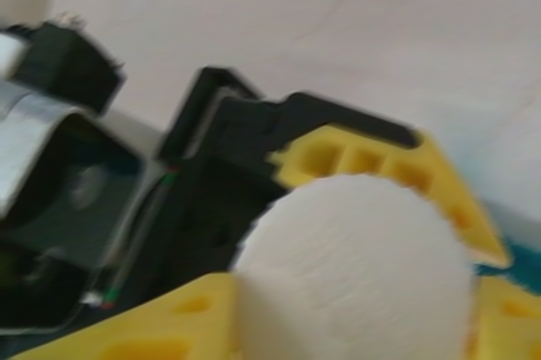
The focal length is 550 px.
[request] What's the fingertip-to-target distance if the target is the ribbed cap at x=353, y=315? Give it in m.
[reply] 0.010 meters
